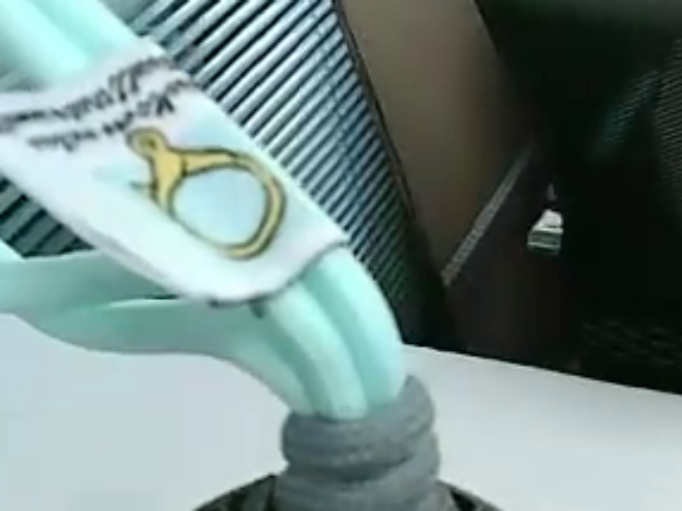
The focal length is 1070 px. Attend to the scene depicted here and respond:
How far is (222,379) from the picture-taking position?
58.5cm

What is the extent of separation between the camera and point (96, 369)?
24.05 inches

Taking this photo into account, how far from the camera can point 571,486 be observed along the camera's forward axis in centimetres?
48.6

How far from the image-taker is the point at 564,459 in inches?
19.56

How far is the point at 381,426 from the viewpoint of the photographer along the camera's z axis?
119mm

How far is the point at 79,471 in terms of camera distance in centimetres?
55.5

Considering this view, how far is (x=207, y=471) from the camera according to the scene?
0.54 meters
